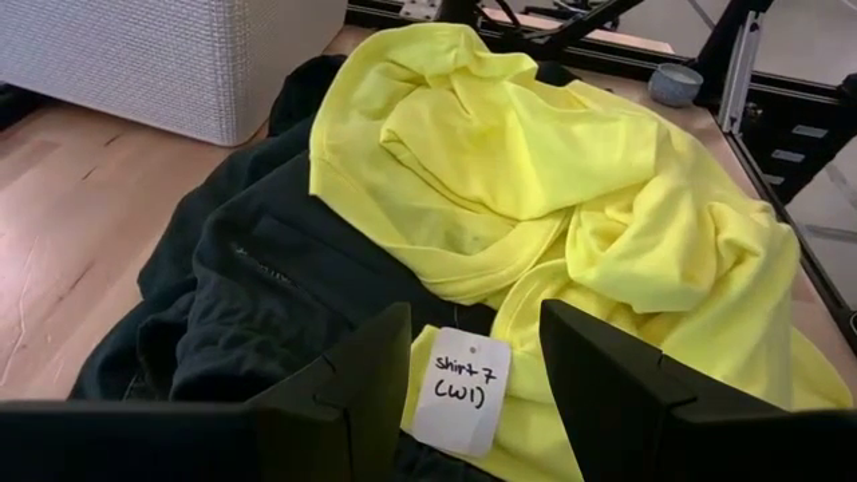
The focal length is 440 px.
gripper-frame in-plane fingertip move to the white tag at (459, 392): 0.2 cm right / 6.8 cm down
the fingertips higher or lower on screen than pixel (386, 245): lower
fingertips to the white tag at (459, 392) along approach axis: 5.7 cm
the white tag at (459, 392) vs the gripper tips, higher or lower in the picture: lower
